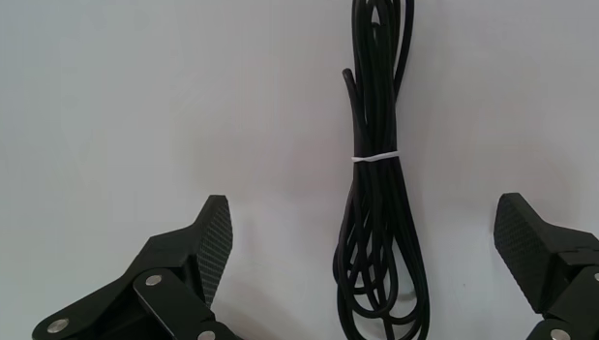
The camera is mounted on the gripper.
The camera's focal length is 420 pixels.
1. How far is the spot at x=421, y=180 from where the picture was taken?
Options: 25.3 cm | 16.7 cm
16.7 cm
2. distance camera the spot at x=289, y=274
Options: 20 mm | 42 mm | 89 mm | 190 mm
190 mm
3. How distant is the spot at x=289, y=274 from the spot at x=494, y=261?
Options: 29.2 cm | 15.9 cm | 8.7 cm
8.7 cm
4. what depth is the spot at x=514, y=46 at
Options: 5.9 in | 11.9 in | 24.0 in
5.9 in
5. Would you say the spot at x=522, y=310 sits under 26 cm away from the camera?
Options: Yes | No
Yes
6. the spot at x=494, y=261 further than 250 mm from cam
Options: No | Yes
No
